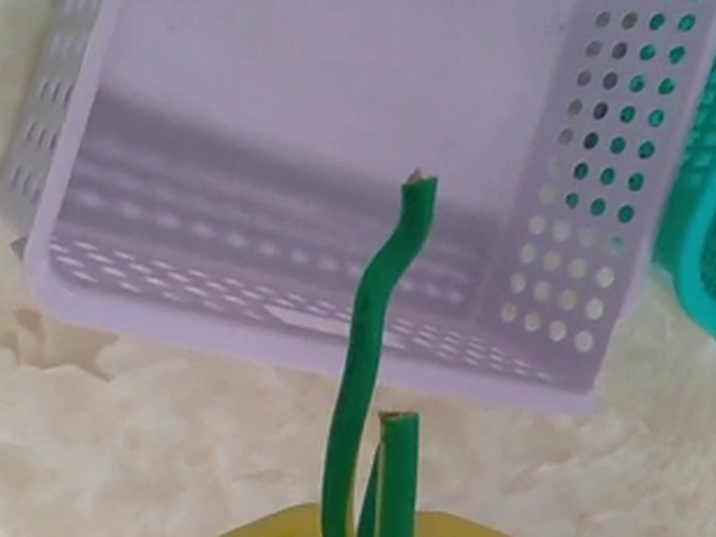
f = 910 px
the surface at [279, 439] z-depth (cm) ... 40.2
which farther the surface at [712, 510] vs the surface at [279, 455] ... surface at [712, 510]
line length the surface at [164, 526] to the surface at [404, 404] (cm) ... 12.5
less depth (the surface at [404, 404] vs the surface at [164, 526]) ... surface at [164, 526]
